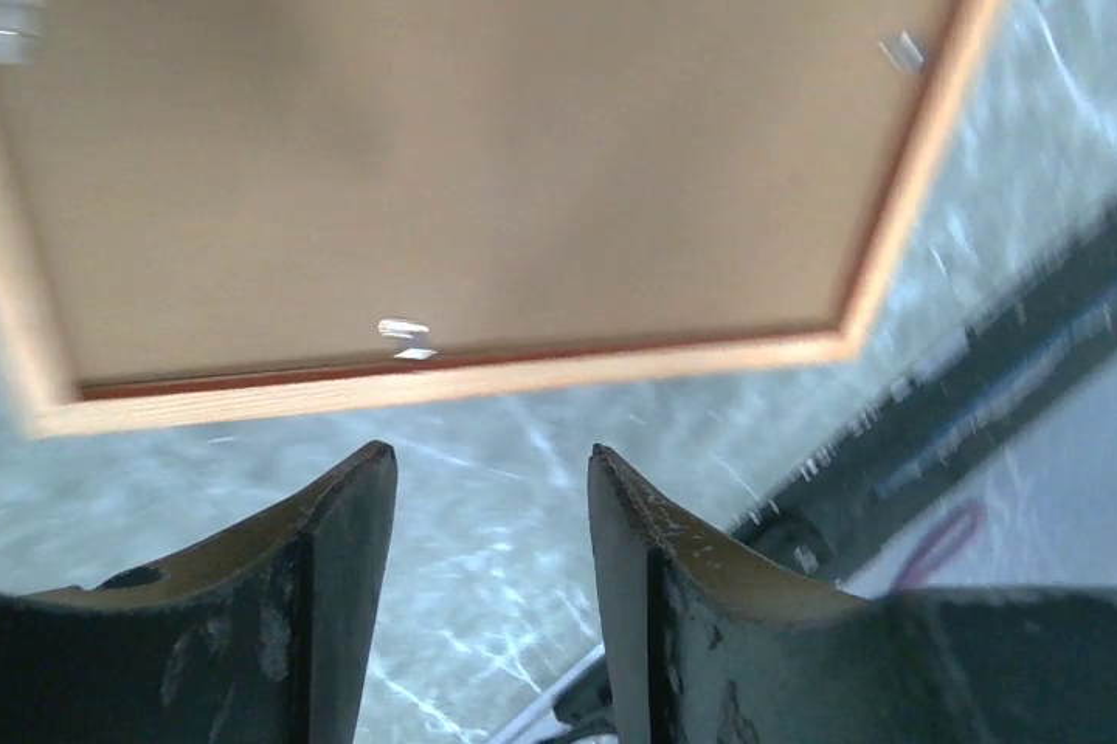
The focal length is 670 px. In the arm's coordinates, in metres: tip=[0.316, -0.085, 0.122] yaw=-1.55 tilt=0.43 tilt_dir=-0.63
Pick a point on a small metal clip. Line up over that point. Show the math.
Small metal clip: pixel (396, 329)
Spot straight below the gripper: (417, 265)
Gap right in the picture ~ -0.010 m
Gap up in the picture ~ -0.025 m
Picture right, in the arm's axes = (cos(yaw), sin(yaw)) = (cos(-1.55), sin(-1.55)) = (0.021, -1.000)
Picture up, in the arm's axes = (-sin(yaw), cos(yaw)) = (1.000, 0.021)
Move = gap right * picture right + gap up * picture up = -0.010 * (0.021, -1.000) + (-0.025) * (1.000, 0.021) = (-0.025, 0.009) m
New position = tip + move = (0.316, -0.085) + (-0.025, 0.009) = (0.291, -0.076) m
Length of the move = sqrt((-0.025)**2 + 0.009**2) = 0.027 m
Lined up to begin with (within 0.02 m)? 0.027 >= 0.02, so no
